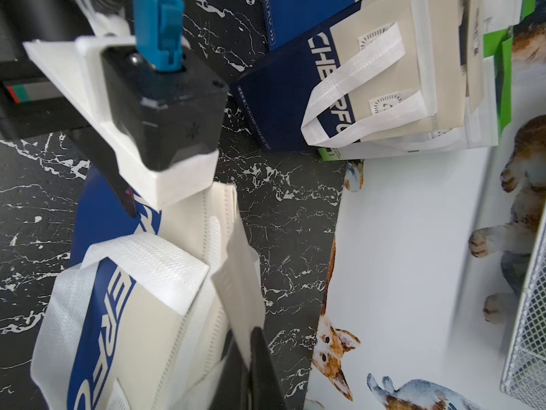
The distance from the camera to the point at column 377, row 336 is 527 mm.
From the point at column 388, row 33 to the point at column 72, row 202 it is 365 mm.
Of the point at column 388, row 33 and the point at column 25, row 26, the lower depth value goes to the point at column 25, row 26.
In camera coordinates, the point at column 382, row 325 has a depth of 522 mm.
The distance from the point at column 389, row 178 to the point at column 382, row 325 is 300 mm.
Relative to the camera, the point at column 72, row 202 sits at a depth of 256 mm.
